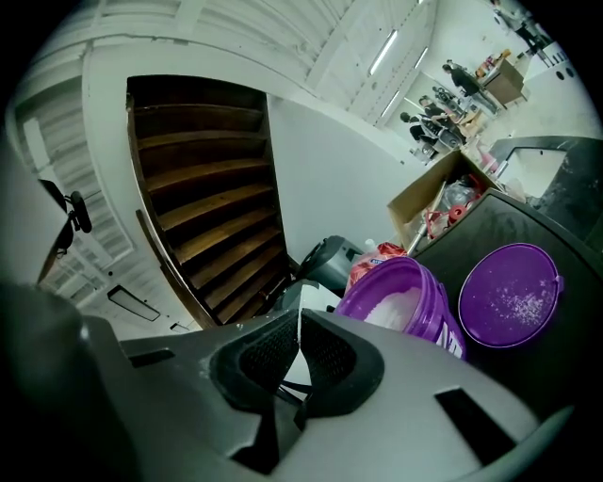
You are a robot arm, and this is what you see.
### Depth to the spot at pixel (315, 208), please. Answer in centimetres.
151.1 cm

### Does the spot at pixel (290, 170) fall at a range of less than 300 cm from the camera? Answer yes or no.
Yes

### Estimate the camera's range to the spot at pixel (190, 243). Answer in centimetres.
99.7 cm

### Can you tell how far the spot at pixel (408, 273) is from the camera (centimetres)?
18.0 cm

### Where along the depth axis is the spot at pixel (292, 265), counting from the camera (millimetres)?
2162 mm

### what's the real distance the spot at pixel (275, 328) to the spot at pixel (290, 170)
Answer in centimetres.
159.3 cm

